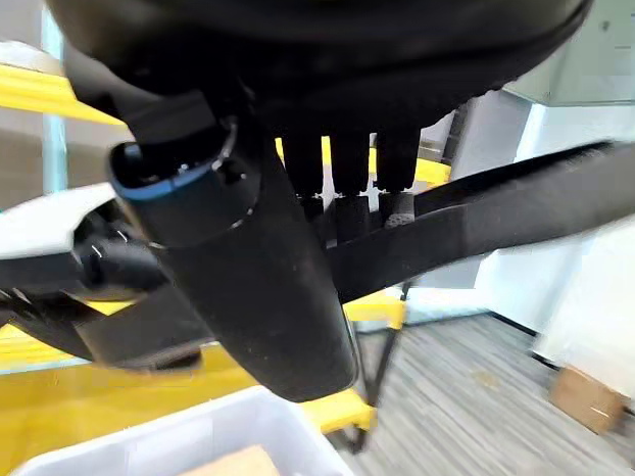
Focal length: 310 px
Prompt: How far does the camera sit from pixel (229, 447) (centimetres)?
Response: It's 54.6 centimetres away.

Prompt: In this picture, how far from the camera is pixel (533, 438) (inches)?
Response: It's about 48.8 inches away.

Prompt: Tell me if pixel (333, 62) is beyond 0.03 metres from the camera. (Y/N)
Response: Y

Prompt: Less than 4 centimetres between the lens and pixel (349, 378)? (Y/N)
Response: N

